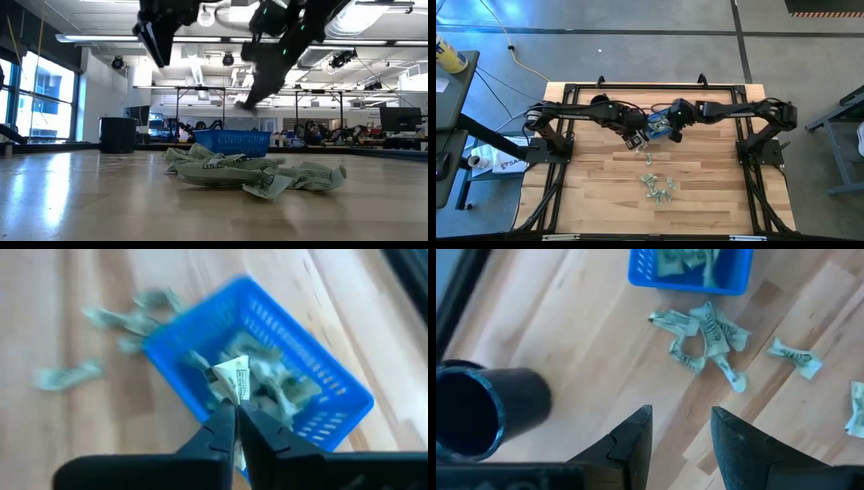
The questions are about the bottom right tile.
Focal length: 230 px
> How far should you strafe to line up with the black round cup at (485,415) (m)?
0.234 m to the left.
> How far forward must the end effector still travel before its fingertips come level with the black round cup at (485,415) (m)?
0.154 m.
